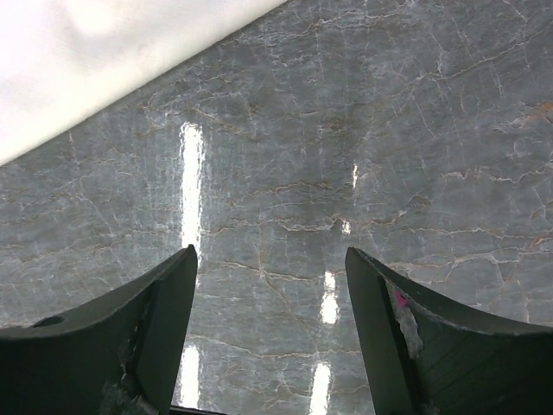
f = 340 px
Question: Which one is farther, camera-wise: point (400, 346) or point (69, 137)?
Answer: point (69, 137)

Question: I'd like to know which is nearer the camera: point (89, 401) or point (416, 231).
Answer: point (89, 401)

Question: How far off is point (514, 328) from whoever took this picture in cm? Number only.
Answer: 6.2

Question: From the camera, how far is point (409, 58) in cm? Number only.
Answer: 21.5

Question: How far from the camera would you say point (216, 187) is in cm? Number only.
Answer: 24.8

